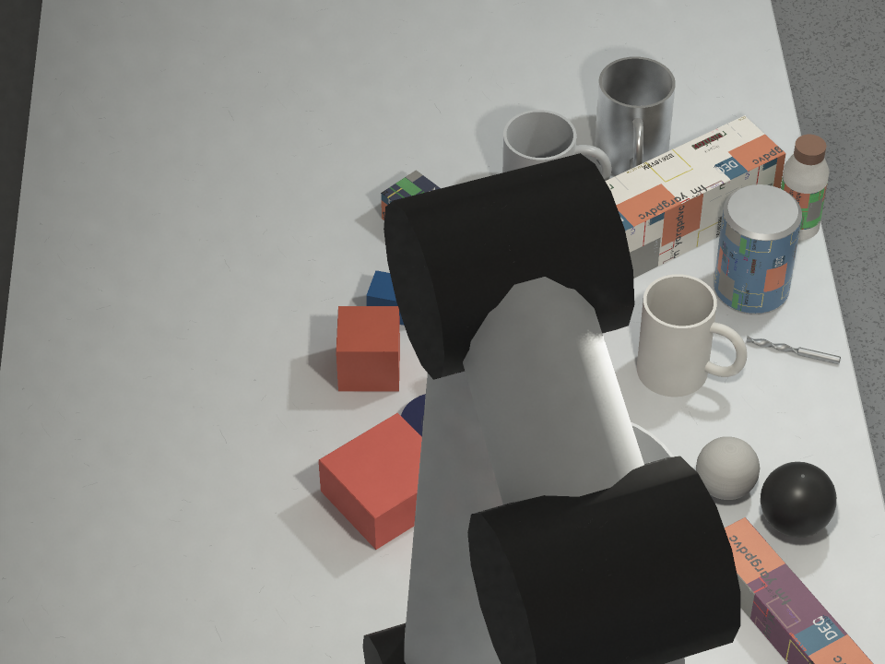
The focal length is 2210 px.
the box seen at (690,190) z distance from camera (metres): 2.15
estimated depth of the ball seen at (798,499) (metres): 1.92
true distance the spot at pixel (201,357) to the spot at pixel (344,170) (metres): 0.29
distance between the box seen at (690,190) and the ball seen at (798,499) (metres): 0.37
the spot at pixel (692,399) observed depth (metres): 2.07
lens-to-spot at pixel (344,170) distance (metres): 2.28
